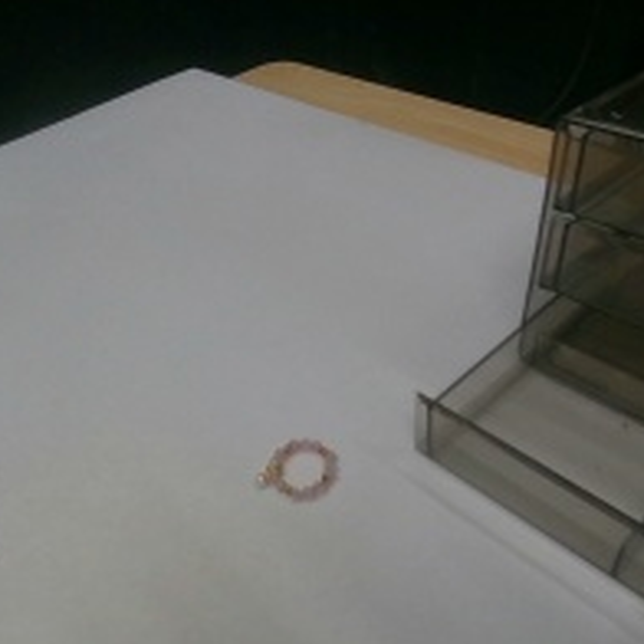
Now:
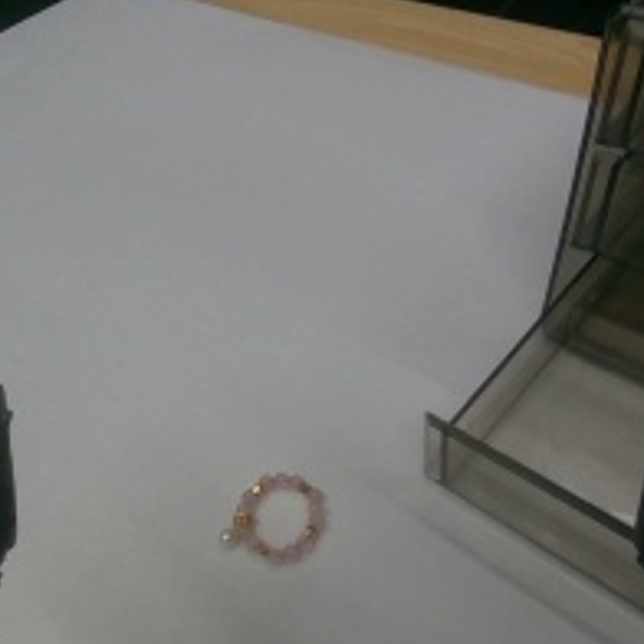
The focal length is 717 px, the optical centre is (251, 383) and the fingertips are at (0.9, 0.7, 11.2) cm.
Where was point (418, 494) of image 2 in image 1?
[410, 462]
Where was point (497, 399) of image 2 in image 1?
[476, 398]
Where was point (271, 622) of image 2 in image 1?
[289, 539]
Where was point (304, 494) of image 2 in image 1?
[321, 455]
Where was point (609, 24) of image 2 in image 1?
[558, 126]
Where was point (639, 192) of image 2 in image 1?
[594, 249]
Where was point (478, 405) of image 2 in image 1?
[458, 394]
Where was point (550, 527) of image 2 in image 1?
[520, 496]
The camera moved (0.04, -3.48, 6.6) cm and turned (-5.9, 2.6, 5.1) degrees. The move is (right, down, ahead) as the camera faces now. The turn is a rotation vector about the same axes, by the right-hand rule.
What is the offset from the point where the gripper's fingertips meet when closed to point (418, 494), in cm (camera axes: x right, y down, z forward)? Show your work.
In image 1: (410, 462)
Lens distortion: small
With the camera's turn undone = (410, 462) rotated by (5.9, -2.6, -5.1) degrees = (379, 375)
Disparity in y = 375 - 494 = -119 px
Pixels from centre = 375 - 383 = -8 px
Depth = (focal length * move down - pixels from centre * move ahead) / disparity = (717 * (-3.48) - (-8) * 6.6) / (-119) = (-2495.16 - (-52.8)) / (-119) = -2442.36 / (-119) = 20.5 cm
Right of the camera = (x - centre x) * depth / focal length = (418 - 251) * 20.5 / 717 = 4.8 cm
Down from the camera = (y - centre y) * depth / focal length = (494 - 383) * 20.5 / 717 = 3.2 cm
Offset = (right, down, depth) - fingertips = (4.8, 3.2, 20.5) - (0.9, 0.7, 11.2) = (3.9, 2.5, 9.3) cm
Between the fingers? no
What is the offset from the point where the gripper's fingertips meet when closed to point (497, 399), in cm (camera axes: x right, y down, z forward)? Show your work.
In image 1: (476, 398)
Lens distortion: small
With the camera's turn undone = (476, 398) rotated by (5.9, -2.6, -5.1) degrees = (439, 306)
Disparity in y = 306 - 399 = -93 px
Pixels from centre = 306 - 383 = -77 px
Depth = (focal length * move down - pixels from centre * move ahead) / disparity = (717 * (-3.48) - (-77) * 6.6) / (-93) = (-2495.16 - (-508.2)) / (-93) = -1986.96 / (-93) = 21.4 cm
Right of the camera = (x - centre x) * depth / focal length = (497 - 251) * 21.4 / 717 = 7.3 cm
Down from the camera = (y - centre y) * depth / focal length = (399 - 383) * 21.4 / 717 = 0.5 cm
Offset = (right, down, depth) - fingertips = (7.3, 0.5, 21.4) - (0.9, 0.7, 11.2) = (6.4, -0.2, 10.2) cm
Between the fingers? no
